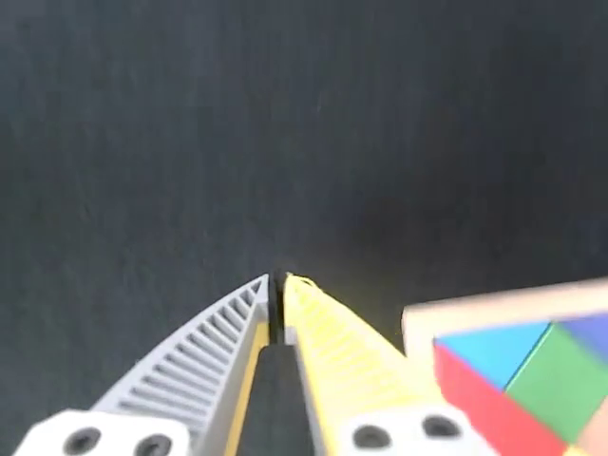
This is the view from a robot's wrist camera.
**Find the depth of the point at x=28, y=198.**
17.4 centimeters

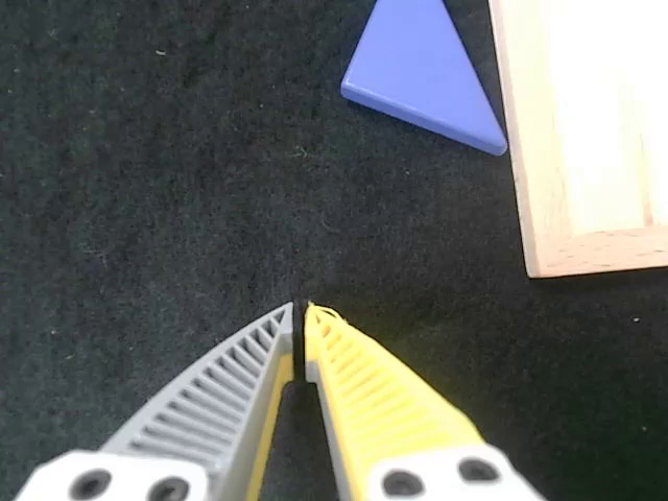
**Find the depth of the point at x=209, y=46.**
13.7 centimeters

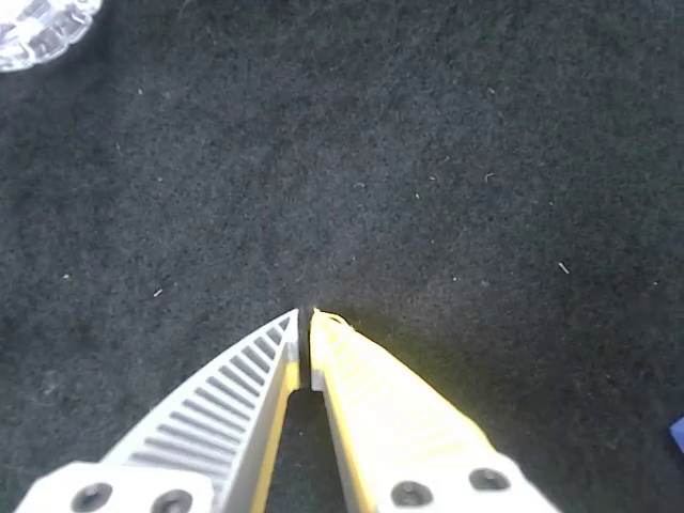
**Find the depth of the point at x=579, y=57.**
14.3 centimeters

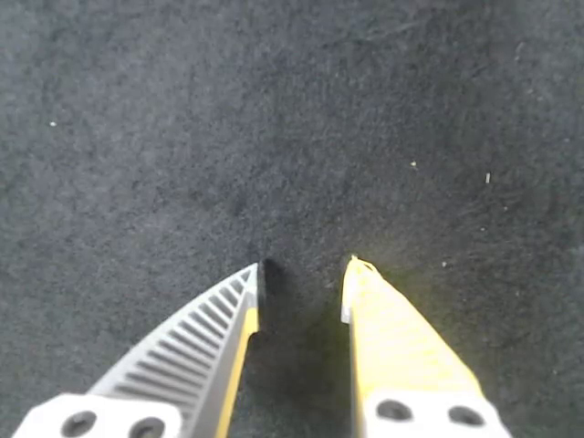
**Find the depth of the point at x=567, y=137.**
14.1 centimeters

